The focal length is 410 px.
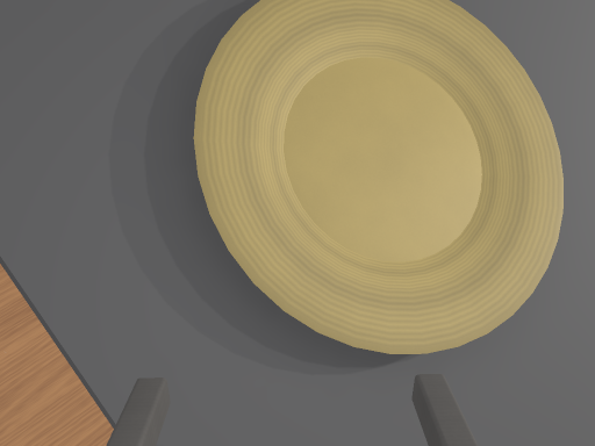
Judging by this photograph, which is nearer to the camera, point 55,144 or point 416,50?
point 55,144

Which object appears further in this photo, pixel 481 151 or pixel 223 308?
pixel 481 151

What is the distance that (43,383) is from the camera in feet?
2.648

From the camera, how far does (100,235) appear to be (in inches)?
6.85

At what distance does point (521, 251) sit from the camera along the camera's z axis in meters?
0.210

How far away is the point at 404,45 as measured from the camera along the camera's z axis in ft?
0.742

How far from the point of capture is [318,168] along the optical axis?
202mm

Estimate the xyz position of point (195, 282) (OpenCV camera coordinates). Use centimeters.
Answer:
(-4.5, 2.6, 18.0)

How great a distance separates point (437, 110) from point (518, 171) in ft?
0.181

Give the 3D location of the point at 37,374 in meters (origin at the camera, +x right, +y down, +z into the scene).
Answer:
(-0.513, 0.299, 0.808)

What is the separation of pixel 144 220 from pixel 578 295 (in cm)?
23.4

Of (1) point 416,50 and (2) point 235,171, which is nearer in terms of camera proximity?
(2) point 235,171

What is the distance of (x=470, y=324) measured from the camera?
0.630ft

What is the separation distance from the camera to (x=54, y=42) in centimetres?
18.6

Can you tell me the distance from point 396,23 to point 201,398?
212 millimetres

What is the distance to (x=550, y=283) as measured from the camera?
0.226m

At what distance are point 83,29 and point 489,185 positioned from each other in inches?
8.61
